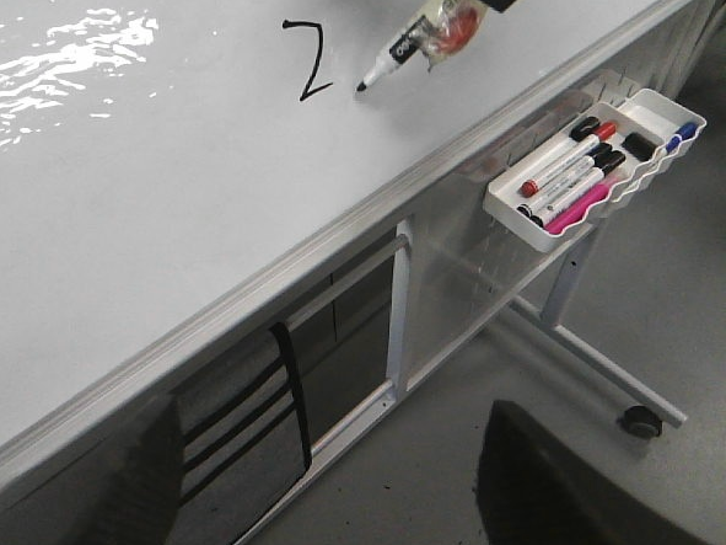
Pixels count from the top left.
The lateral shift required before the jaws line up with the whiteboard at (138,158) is 9.5 centimeters left.
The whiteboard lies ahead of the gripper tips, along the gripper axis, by 20.8 centimeters.
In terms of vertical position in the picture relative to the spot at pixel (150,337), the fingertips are further down.
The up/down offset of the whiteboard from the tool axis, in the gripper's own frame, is 1.7 centimeters up.
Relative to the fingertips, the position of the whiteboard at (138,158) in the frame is higher.
